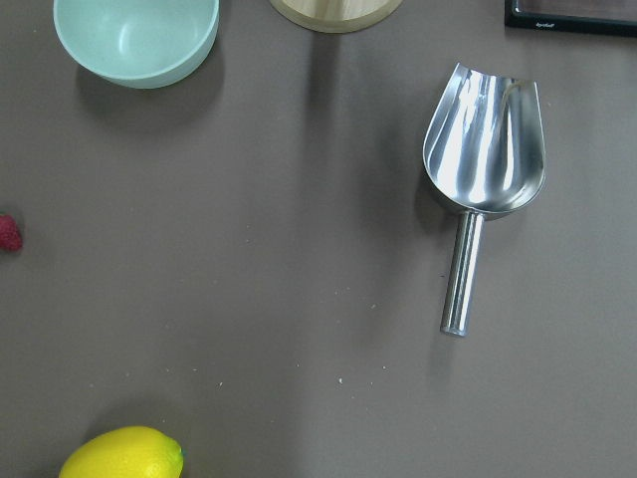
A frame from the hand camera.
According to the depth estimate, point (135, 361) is 38 cm from the camera.
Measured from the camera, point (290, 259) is 39 cm away.
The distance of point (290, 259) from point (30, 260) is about 22 cm.
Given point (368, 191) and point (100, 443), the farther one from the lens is point (368, 191).
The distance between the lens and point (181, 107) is 41 cm.
